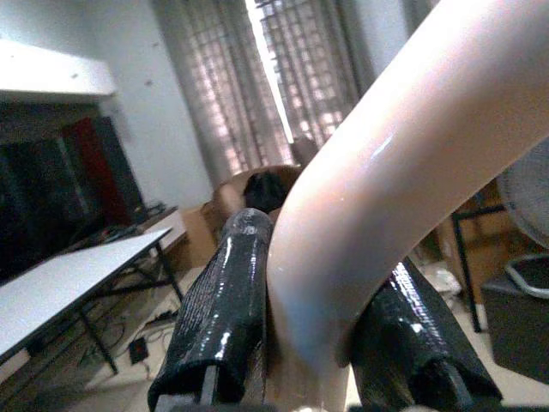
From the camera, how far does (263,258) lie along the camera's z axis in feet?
0.24

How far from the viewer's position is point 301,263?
2.41 inches

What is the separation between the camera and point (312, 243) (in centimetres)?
6.0

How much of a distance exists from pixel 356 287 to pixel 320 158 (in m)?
0.02

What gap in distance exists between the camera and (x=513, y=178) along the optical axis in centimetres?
86.7

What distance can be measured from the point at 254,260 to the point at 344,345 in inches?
0.93

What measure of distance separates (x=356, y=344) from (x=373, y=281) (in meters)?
0.01

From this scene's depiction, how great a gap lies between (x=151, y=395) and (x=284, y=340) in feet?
0.08

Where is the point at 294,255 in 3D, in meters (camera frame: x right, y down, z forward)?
(0.003, 0.009, 0.062)

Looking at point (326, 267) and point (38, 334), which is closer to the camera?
point (326, 267)

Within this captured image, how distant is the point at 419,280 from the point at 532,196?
3.279ft

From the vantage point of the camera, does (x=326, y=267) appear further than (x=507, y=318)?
No

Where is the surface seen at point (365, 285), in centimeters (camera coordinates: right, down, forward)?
(1.6, 1.4, 6.0)

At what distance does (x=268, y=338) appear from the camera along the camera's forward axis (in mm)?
67

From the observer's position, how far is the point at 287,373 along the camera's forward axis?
69 mm

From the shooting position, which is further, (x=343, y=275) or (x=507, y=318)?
(x=507, y=318)

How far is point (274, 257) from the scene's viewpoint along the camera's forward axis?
2.58 inches

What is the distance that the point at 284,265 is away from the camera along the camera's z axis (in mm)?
63

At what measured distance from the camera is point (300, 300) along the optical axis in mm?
62

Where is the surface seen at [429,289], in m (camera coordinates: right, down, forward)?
(0.028, 0.016, 0.064)

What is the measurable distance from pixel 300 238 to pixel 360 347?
2.4 cm
